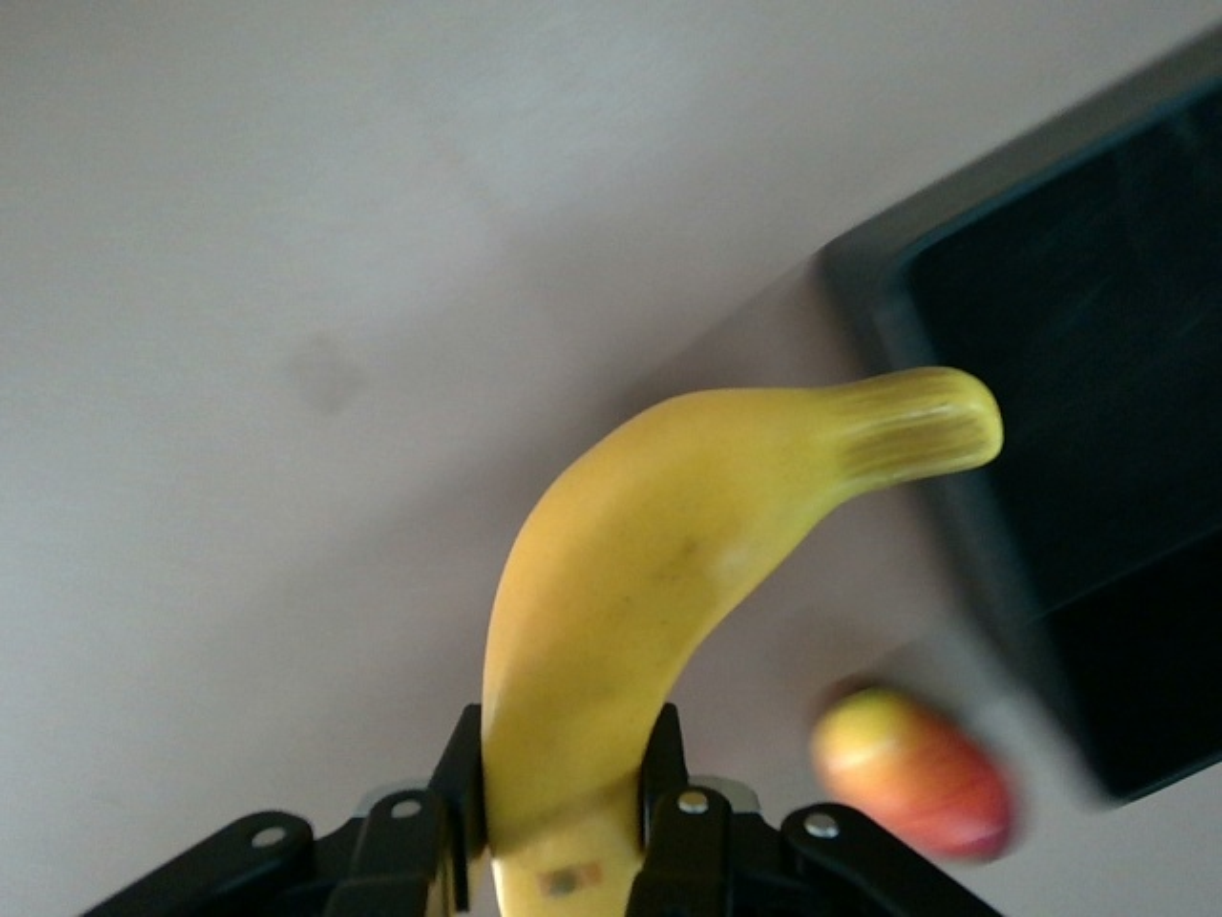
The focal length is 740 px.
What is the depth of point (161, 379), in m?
0.30
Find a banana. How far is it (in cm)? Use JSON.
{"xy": [680, 511], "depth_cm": 12.0}
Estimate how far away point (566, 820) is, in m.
0.13
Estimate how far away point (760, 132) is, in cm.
28.8
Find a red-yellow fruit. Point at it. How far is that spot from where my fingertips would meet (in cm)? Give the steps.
Where the fingertips would meet: pixel (570, 746), depth ≈ 16.4 cm
Red-yellow fruit: pixel (888, 755), depth ≈ 33.5 cm
Ahead = object depth − fingertip depth = 33.5 − 16.4 = 17.1 cm
Right of the fingertips ≈ 13.4 cm
Down from the fingertips ≈ 6.9 cm
Total distance = √(ahead² + right² + down²) = √(17.1² + 13.4² + 6.9²) = 22.8 cm
